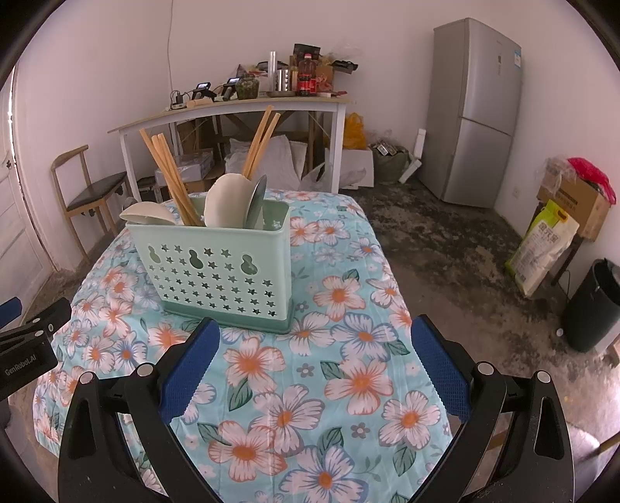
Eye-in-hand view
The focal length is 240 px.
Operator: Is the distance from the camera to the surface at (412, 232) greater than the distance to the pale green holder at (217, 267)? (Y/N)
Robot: Y
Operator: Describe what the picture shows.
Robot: A robot gripper with blue pads faces a table with a flowered cloth and a pale green utensil holder, in a room with a refrigerator, a chair and a cluttered table behind.
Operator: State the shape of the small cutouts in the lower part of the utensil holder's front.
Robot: The small cutouts are star-shaped.
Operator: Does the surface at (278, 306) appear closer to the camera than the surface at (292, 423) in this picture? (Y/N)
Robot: N
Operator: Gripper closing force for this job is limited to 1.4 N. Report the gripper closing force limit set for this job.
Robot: The gripper closing force limit is 1.4 N.
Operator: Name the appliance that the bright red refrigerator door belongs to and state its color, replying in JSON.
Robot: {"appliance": "refrigerator", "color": "silver-gray", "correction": "The refrigerator is silver-gray, not bright red."}
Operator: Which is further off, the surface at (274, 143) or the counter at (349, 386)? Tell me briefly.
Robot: That would be the surface at (274, 143).
